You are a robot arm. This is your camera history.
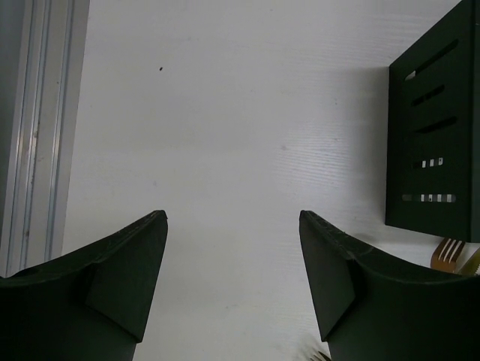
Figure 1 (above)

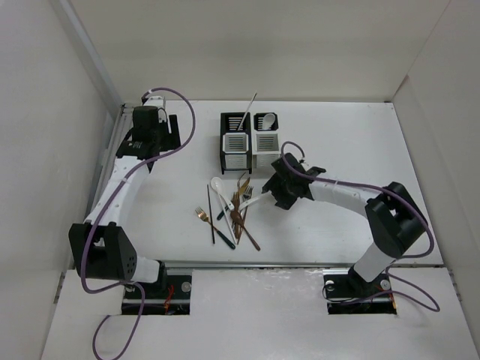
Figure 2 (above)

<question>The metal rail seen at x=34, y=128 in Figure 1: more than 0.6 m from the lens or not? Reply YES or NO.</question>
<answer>NO</answer>
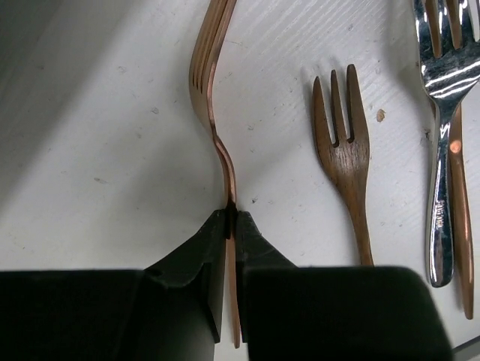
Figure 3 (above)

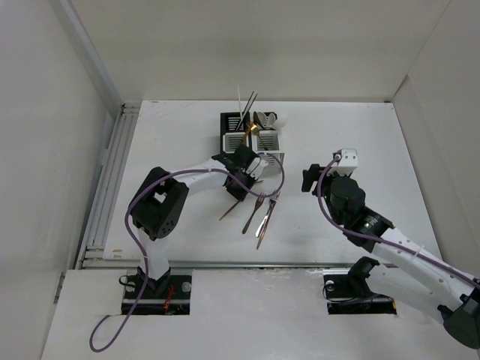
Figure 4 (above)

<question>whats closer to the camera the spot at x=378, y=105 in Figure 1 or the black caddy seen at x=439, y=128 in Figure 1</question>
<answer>the black caddy seen at x=439, y=128 in Figure 1</answer>
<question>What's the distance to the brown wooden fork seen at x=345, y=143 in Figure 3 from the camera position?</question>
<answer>0.133 m</answer>
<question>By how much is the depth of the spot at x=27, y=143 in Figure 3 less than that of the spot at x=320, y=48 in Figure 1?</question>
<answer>0.221 m</answer>
